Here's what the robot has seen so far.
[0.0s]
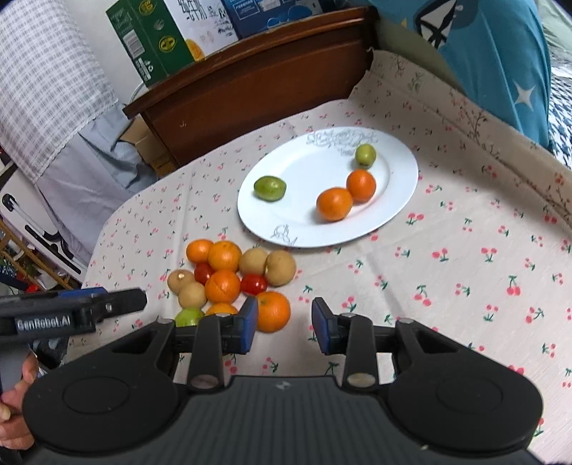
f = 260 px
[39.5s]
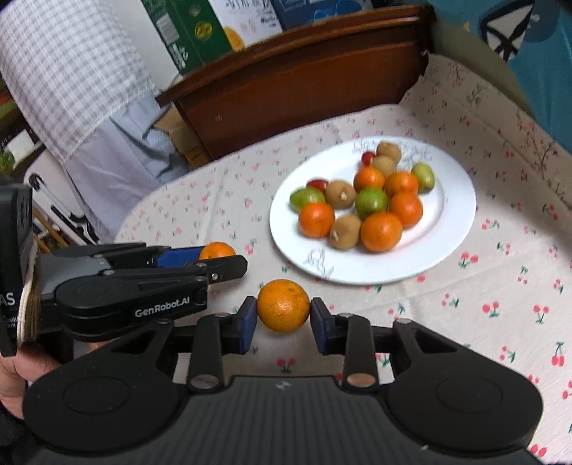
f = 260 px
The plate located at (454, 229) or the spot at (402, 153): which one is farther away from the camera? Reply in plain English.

From the camera's viewpoint, the farther of the plate located at (454, 229) and the spot at (402, 153) is the spot at (402, 153).

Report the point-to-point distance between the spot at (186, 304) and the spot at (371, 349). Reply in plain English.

As the crow flies, the spot at (186, 304) to the spot at (371, 349) is 9 cm.

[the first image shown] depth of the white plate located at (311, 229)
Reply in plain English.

The estimated depth of the white plate located at (311, 229) from the camera is 24 cm.

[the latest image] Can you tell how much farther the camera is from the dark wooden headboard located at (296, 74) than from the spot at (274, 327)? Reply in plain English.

The dark wooden headboard located at (296, 74) sits deeper in the scene than the spot at (274, 327), by 23 cm.

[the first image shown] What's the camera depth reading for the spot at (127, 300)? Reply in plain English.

The camera's distance to the spot at (127, 300) comes out to 18 cm.

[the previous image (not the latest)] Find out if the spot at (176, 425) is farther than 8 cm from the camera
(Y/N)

N

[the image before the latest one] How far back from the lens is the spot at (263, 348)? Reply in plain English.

The z-distance from the camera to the spot at (263, 348) is 19 cm.

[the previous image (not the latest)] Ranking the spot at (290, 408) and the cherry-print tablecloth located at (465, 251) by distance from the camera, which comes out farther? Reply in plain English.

Comparing the spot at (290, 408) with the cherry-print tablecloth located at (465, 251), the object at greater depth is the cherry-print tablecloth located at (465, 251).

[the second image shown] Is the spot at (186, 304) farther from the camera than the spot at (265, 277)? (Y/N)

N

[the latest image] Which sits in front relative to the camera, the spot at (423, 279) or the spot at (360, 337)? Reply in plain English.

The nearer to the camera, of the spot at (423, 279) and the spot at (360, 337), is the spot at (360, 337).

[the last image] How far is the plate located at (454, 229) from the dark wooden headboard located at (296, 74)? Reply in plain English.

The real-world distance between the plate located at (454, 229) and the dark wooden headboard located at (296, 74) is approximately 33 cm.

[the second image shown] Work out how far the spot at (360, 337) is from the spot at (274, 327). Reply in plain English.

The 3D distance between the spot at (360, 337) and the spot at (274, 327) comes to 7 cm.

